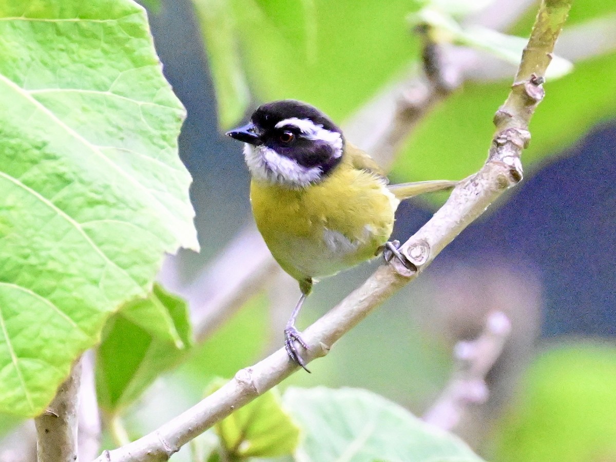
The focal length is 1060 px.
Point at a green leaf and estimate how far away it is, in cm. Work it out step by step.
Position in the image: (140, 347)
Edge pixels: (101, 406), (176, 296)
Span in pixels = √((176 − 101)² + (406 − 296)²) = 133 px
Actual span ≈ 4.3 cm
Distance = focal length × actual span ÷ span in pixels = 1060 × 4.3 ÷ 133 = 34.3 cm
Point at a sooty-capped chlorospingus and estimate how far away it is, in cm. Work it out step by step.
Position in the image: (317, 196)
Edge pixels: (282, 101), (306, 369)
Span in pixels = √((306 − 282)² + (369 − 101)²) = 269 px
Actual span ≈ 10.5 cm
Distance = focal length × actual span ÷ span in pixels = 1060 × 10.5 ÷ 269 = 41.4 cm
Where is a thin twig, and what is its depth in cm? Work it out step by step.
Position in the image: (470, 373)
Edge pixels: (439, 427), (504, 314)
Span in pixels = √((504 − 439)² + (427 − 314)²) = 130 px
Actual span ≈ 5.3 cm
Distance = focal length × actual span ÷ span in pixels = 1060 × 5.3 ÷ 130 = 43.2 cm
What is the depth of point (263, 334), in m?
0.512
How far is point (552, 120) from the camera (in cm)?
48.4
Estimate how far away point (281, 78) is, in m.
0.454
